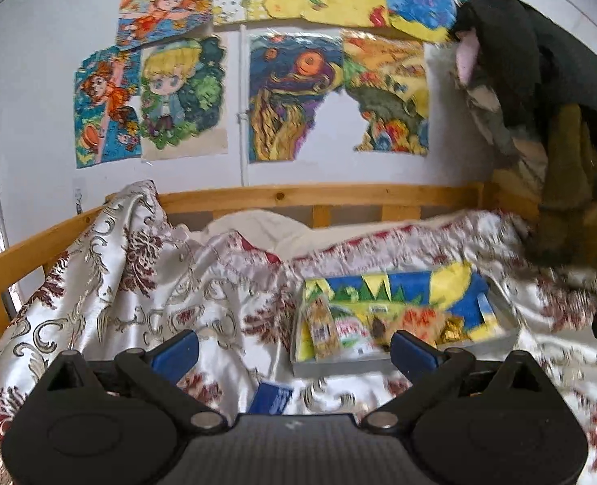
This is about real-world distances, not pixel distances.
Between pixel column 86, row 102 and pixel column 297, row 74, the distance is 655 millimetres.
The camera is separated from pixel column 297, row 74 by 732 millimetres.
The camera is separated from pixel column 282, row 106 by 756 millimetres.
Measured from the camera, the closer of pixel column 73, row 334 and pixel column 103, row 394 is pixel column 103, row 394.
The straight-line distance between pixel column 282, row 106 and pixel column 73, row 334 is 716 millimetres.
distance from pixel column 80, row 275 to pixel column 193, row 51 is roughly 665 millimetres
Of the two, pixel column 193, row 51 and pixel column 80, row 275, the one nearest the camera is pixel column 80, row 275.
